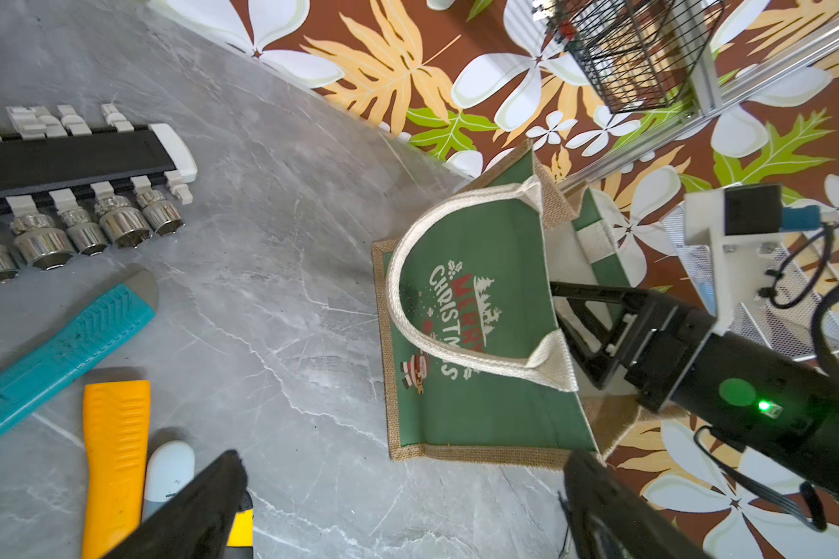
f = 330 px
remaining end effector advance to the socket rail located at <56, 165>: 0.19 meters
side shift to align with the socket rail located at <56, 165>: Left by 0.25 meters
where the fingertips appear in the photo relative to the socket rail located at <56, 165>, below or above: Below
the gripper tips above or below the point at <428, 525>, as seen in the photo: Above
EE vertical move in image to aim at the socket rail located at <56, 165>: Up
